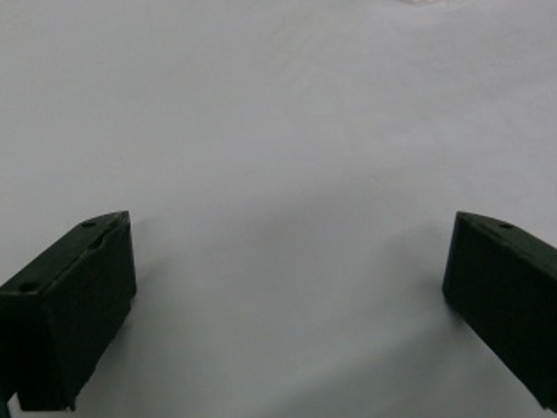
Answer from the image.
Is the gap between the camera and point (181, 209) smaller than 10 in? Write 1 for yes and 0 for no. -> 1
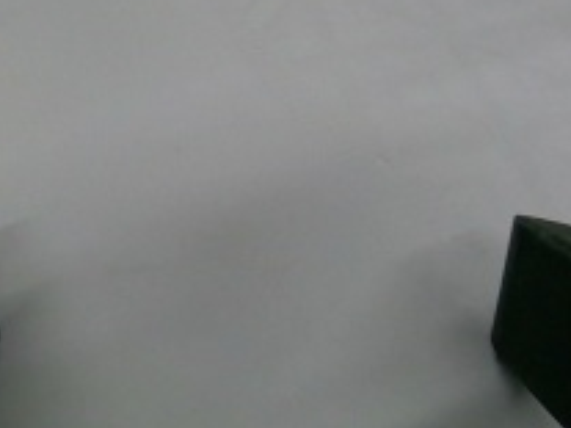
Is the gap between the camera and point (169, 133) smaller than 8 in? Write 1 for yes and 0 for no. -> 1
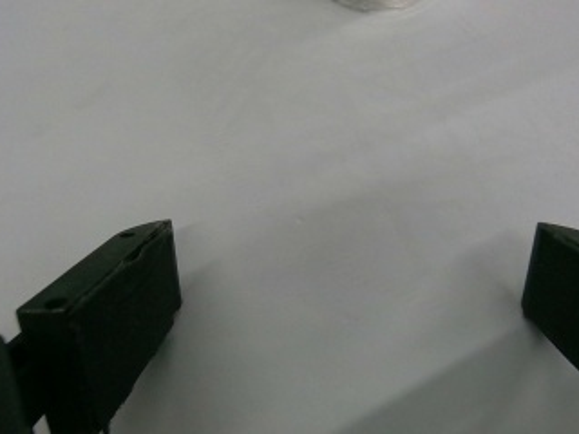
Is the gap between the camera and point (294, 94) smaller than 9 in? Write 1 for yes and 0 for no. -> 1
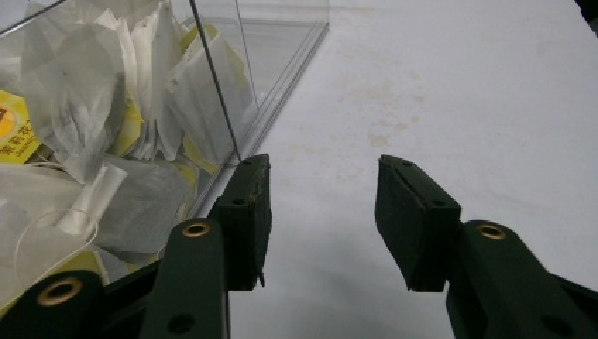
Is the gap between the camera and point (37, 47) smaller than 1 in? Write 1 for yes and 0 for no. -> 0
